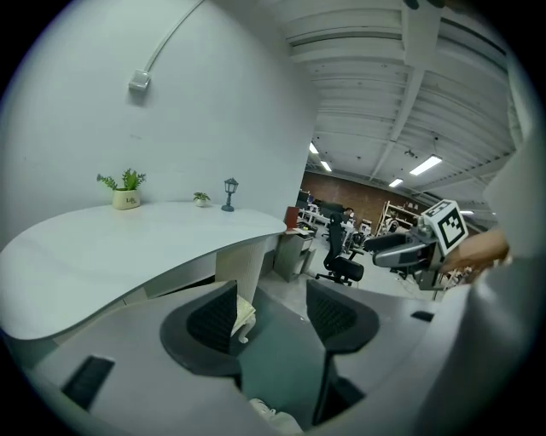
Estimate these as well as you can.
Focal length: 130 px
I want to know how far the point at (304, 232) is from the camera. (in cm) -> approx. 176.3 cm
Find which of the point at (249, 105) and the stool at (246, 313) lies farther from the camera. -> the point at (249, 105)
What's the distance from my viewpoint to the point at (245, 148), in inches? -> approx. 36.0 in
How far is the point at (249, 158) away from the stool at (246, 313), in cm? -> approx. 104.5 cm
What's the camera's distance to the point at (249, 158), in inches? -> approx. 38.9 in
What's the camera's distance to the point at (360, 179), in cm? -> approx. 456.6 cm
